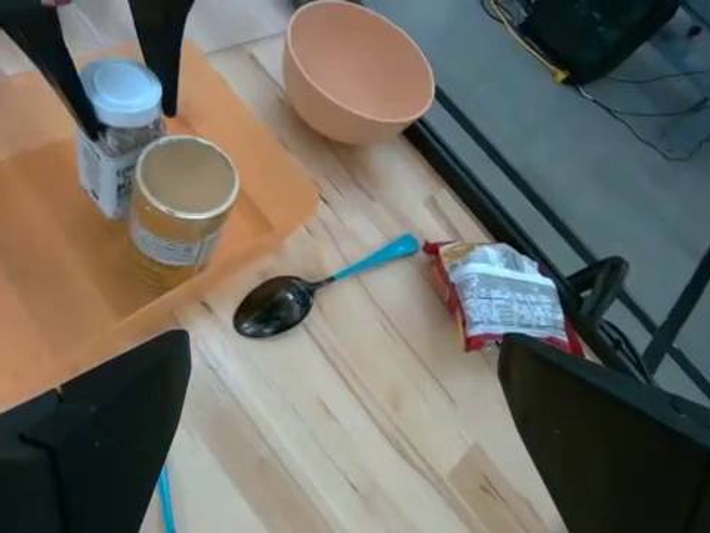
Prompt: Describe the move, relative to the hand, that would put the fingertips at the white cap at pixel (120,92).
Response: Left: 11.2 cm / up: 5.3 cm / forward: 19.1 cm

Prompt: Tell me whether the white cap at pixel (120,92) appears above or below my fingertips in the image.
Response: Above

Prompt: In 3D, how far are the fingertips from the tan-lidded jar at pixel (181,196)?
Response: About 18.8 cm

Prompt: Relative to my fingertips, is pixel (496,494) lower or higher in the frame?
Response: Lower

